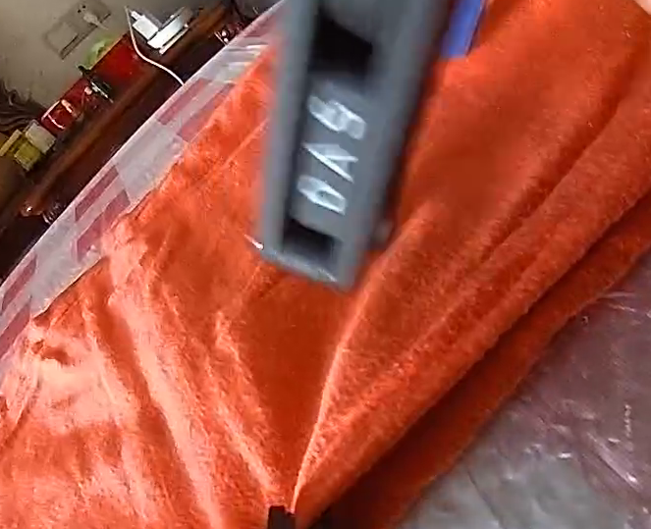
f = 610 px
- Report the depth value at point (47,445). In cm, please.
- 22.9 centimeters
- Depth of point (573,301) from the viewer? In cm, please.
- 12.0 centimeters
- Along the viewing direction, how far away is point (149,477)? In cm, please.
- 16.8 centimeters
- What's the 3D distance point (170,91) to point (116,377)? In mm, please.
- 1015 millimeters
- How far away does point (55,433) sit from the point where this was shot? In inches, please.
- 9.0 inches
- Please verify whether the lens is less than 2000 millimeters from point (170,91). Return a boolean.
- true
